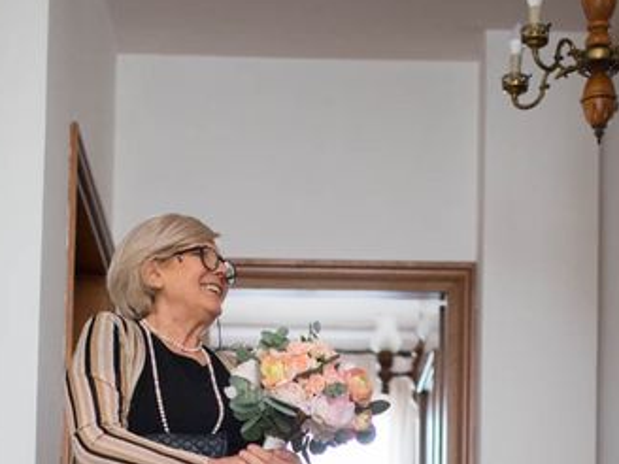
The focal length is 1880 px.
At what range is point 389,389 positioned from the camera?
12948 mm

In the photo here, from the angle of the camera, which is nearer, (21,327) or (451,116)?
(21,327)

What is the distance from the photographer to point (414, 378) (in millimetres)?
12346

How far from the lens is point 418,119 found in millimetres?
7051

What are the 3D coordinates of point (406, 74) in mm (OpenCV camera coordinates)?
(365, -592, 7078)

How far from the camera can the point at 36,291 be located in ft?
13.9

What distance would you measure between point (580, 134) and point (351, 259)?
0.95m

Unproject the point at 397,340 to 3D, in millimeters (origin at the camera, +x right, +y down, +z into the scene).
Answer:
(544, 672, 11674)

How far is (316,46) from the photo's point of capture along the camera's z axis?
22.6 ft

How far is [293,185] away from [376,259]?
410mm

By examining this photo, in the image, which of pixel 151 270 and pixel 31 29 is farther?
pixel 31 29

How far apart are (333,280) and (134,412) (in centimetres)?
341

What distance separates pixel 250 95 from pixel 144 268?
344 cm

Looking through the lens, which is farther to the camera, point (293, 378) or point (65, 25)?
point (65, 25)

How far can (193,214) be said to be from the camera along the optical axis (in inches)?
273

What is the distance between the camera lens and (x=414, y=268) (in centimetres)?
690

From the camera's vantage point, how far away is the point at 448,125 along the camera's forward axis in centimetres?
702

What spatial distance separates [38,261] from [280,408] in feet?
3.26

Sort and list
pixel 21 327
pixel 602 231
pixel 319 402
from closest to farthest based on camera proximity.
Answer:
pixel 319 402
pixel 21 327
pixel 602 231

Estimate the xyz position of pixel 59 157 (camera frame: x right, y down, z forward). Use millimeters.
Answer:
(-633, -189, 4768)

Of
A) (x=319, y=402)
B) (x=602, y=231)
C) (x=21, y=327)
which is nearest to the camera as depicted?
(x=319, y=402)

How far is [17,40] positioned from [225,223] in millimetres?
2655

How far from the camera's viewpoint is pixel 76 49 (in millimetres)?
5295
